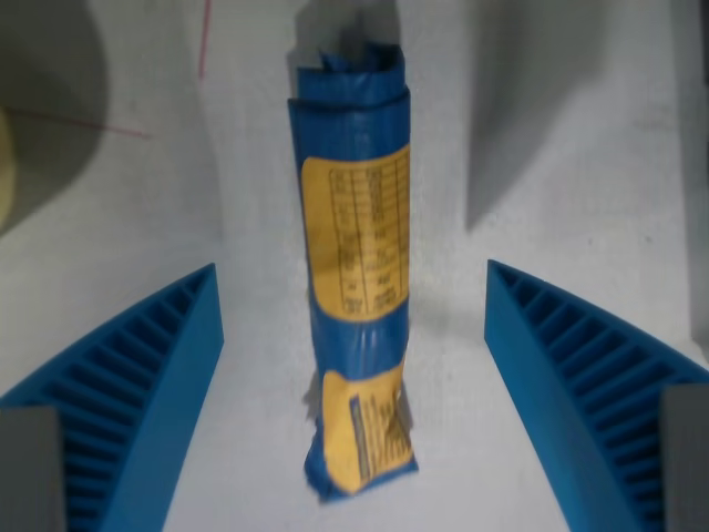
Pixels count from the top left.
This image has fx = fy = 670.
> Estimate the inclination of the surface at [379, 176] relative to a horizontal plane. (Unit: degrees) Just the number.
18
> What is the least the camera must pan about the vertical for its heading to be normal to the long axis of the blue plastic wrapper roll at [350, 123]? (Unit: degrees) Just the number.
87
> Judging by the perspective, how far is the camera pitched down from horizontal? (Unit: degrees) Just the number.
65
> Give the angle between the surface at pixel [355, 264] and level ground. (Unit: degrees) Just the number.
15
